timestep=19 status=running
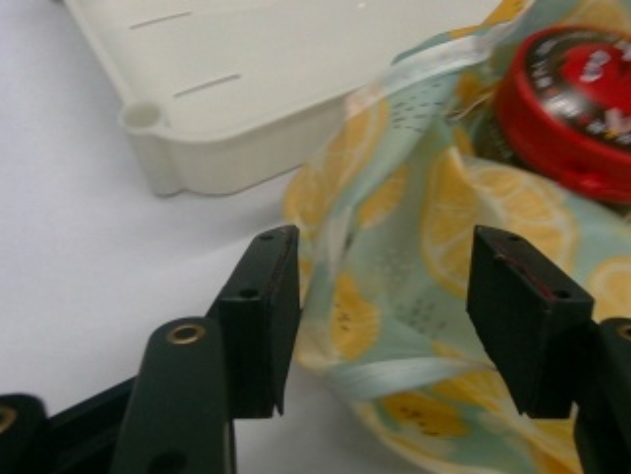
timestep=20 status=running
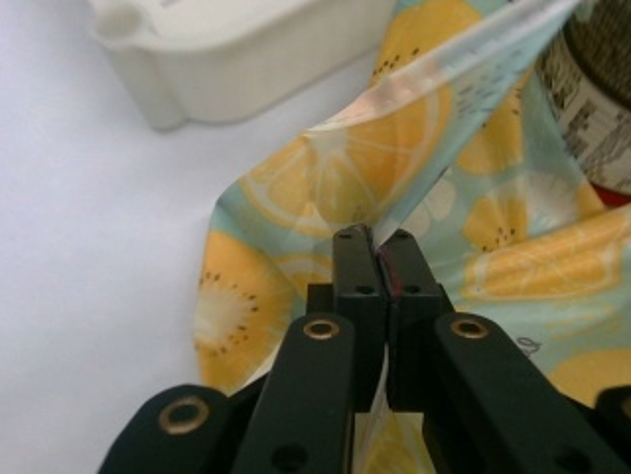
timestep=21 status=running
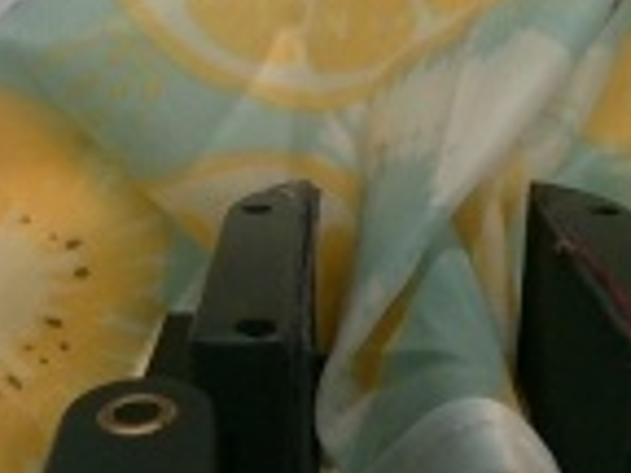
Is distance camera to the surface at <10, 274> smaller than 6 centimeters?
no

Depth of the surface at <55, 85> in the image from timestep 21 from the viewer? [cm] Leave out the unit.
9.6

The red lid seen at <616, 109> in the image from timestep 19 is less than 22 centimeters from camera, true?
yes

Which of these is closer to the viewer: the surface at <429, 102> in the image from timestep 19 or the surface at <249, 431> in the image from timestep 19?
surface at <429, 102> in the image from timestep 19

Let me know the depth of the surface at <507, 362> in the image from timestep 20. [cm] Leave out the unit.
6.1

